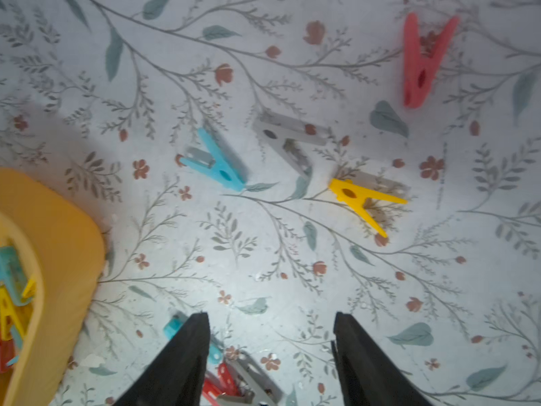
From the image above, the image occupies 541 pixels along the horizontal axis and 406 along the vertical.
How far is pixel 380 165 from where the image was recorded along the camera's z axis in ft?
0.567

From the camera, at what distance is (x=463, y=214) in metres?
0.169

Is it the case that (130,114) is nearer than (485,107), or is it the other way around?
(485,107)

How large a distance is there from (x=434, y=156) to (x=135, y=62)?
24.9cm

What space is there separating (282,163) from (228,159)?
4.6 cm

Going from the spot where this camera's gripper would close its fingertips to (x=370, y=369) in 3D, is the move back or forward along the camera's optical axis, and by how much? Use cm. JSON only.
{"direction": "back", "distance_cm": 3.0}

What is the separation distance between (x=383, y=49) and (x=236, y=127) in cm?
12.1

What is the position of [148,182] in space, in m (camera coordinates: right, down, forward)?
(-0.108, -0.017, 0.202)

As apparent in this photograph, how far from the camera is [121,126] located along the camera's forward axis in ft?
0.652

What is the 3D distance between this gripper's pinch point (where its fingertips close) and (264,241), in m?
0.099

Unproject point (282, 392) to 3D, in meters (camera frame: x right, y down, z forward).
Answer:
(0.011, 0.161, 0.209)

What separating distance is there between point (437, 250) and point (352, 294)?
72 mm

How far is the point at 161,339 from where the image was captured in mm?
221

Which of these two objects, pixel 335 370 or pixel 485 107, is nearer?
pixel 485 107

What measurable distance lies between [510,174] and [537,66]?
0.068 meters

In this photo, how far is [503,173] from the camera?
0.531 ft

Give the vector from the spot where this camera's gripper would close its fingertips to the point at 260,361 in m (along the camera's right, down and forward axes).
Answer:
(-0.009, 0.084, 0.112)

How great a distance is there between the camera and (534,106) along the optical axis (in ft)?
0.506

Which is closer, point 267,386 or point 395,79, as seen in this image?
point 395,79

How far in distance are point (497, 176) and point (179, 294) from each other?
271 mm

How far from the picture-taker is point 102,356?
0.234 m

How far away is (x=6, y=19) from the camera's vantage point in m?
0.201

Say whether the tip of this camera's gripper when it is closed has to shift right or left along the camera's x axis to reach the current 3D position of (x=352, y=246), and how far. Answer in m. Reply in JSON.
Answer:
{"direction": "right", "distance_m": 0.066}

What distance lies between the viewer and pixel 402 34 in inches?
6.30

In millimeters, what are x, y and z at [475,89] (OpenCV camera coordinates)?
(144, -74, 158)
